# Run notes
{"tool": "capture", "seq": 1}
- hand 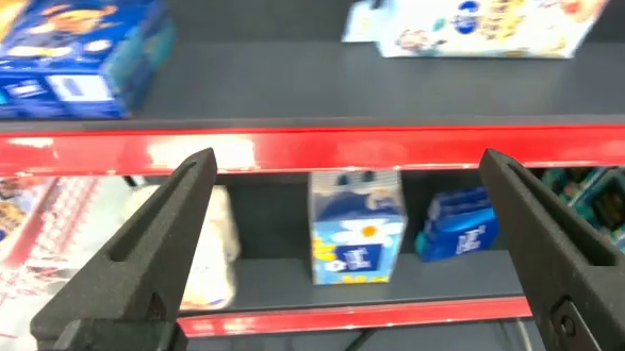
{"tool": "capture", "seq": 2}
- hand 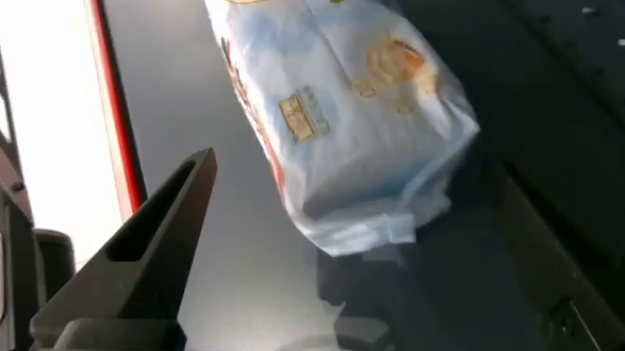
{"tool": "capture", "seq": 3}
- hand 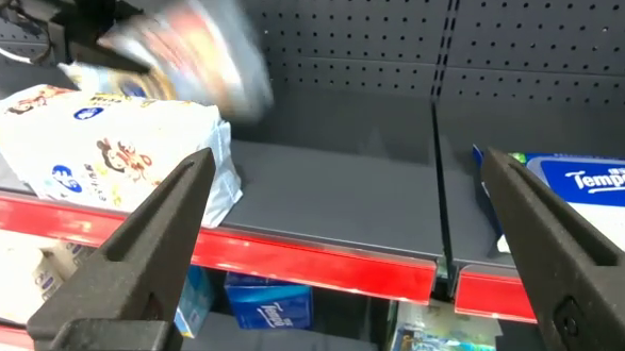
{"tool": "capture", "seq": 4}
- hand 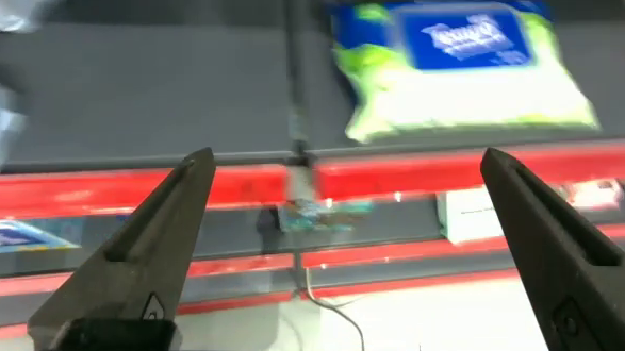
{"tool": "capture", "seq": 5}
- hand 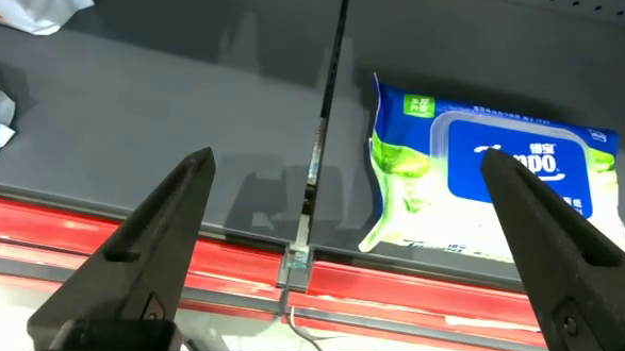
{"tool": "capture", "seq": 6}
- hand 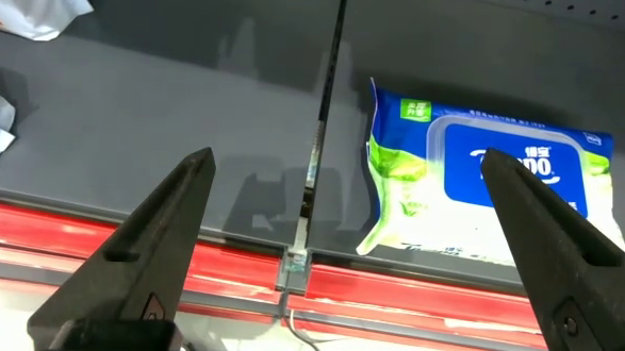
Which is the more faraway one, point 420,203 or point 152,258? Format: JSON {"result": "point 420,203"}
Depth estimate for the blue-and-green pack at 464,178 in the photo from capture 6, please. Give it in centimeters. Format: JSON {"result_cm": 22.3}
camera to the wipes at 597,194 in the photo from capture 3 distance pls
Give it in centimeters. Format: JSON {"result_cm": 29.4}
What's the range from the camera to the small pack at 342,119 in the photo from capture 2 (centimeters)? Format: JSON {"result_cm": 11.4}
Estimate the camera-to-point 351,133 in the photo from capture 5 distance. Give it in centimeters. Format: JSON {"result_cm": 27.8}
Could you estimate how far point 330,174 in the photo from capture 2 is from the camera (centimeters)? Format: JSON {"result_cm": 11.0}
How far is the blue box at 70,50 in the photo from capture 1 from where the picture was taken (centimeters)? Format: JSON {"result_cm": 27.6}
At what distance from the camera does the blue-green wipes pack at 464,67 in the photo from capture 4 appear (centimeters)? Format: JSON {"result_cm": 25.5}
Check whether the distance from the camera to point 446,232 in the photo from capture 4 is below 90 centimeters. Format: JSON {"result": true}
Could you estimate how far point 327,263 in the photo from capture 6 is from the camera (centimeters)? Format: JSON {"result_cm": 24.7}
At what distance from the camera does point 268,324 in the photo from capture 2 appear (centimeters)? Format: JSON {"result_cm": 19.3}
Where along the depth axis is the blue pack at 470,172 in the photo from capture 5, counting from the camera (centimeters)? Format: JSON {"result_cm": 22.1}
